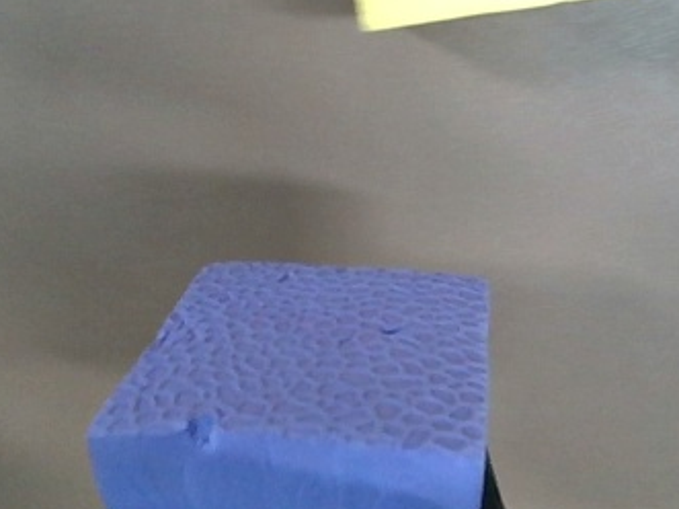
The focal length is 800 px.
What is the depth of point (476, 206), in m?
0.243
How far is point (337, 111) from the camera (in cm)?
23.9
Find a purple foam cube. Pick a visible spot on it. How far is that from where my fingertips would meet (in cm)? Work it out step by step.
Where the fingertips would meet: pixel (321, 469), depth ~ 16.4 cm
Purple foam cube: pixel (298, 423), depth ~ 10.9 cm
Forward = object depth - fingertip depth = 10.9 - 16.4 = -5.5 cm
Right of the fingertips ~ 0.0 cm
Down from the fingertips ~ -2.6 cm
Total distance = sqrt(forward**2 + right**2 + down**2) = sqrt((-5.5)**2 + 0.0**2 + (-2.6)**2) = 6.1 cm
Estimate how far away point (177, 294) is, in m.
0.255
